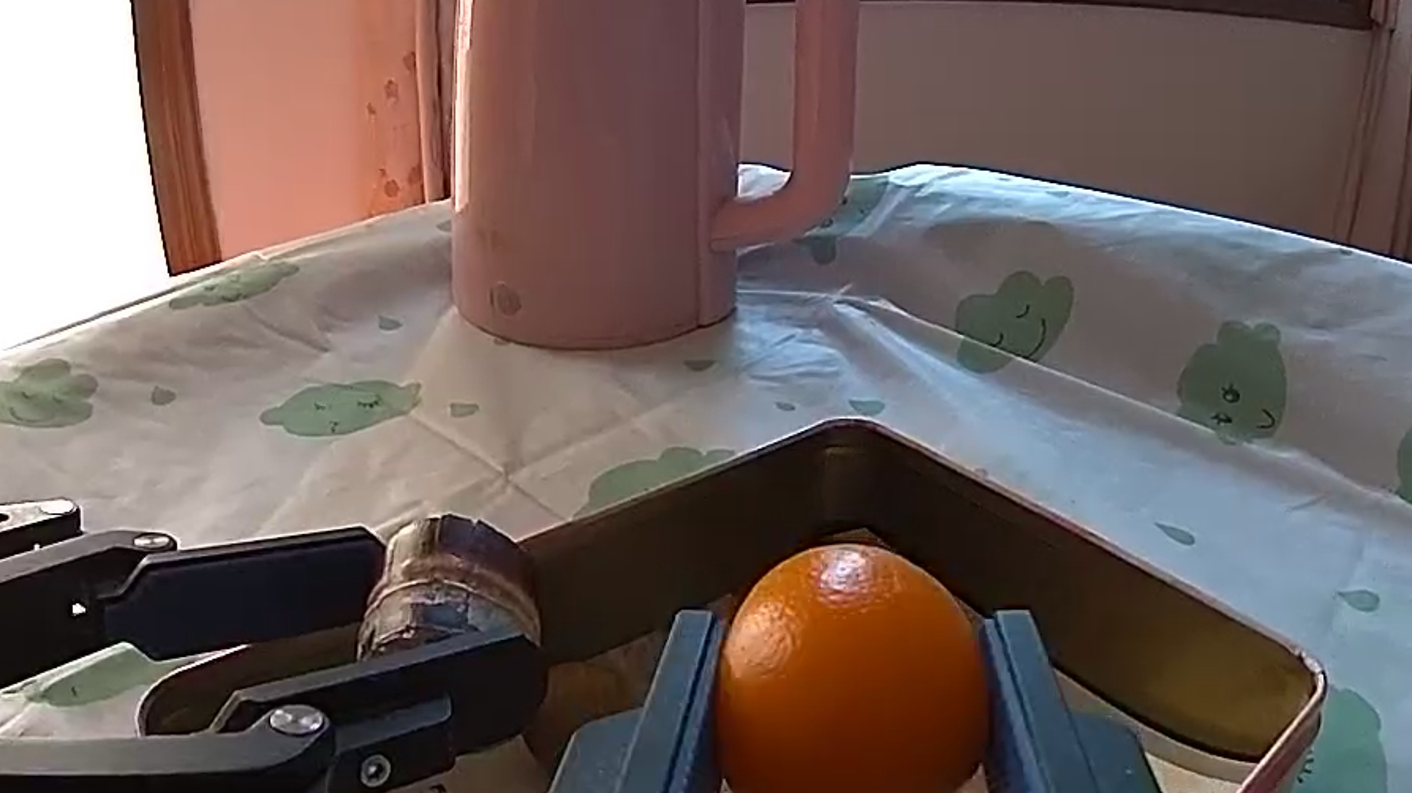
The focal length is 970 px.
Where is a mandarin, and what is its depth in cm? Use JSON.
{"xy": [854, 694], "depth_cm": 10.3}
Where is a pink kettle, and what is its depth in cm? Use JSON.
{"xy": [600, 24], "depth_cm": 36.3}
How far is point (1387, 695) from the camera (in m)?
0.223
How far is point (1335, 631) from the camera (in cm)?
24.8
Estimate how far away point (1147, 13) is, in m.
1.571
